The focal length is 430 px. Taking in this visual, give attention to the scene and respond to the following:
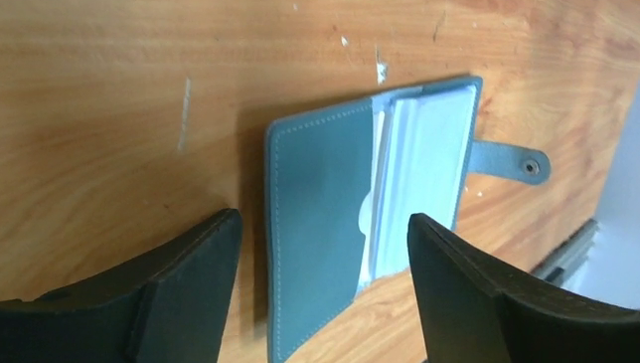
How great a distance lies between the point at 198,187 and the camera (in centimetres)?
14.0

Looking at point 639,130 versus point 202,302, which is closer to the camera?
point 202,302

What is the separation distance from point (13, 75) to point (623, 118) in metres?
0.739

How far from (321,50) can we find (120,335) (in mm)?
115

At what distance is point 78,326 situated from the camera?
67 mm

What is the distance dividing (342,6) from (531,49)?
19.9cm

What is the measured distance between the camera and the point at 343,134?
16.6 cm

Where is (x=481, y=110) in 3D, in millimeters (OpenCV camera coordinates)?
(103, -45, 272)

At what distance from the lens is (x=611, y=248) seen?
76.5 centimetres

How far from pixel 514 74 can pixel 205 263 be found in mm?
250

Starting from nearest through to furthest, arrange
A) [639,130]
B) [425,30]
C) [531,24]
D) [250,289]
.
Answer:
[250,289] → [425,30] → [531,24] → [639,130]

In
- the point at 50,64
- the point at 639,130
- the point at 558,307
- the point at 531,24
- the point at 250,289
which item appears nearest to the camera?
the point at 558,307

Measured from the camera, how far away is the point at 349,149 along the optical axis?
0.172 meters

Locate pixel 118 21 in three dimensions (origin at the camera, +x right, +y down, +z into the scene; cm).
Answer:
(-5.1, -4.0, 10.6)

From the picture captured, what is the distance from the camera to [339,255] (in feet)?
0.618

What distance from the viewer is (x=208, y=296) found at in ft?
0.463

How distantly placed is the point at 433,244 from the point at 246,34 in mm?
85

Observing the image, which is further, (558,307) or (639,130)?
(639,130)

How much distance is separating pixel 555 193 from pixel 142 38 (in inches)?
18.76

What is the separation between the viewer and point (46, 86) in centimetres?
10.0

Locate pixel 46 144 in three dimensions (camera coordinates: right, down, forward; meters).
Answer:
(-0.067, -0.009, 0.104)

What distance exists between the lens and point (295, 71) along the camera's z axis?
0.152 metres
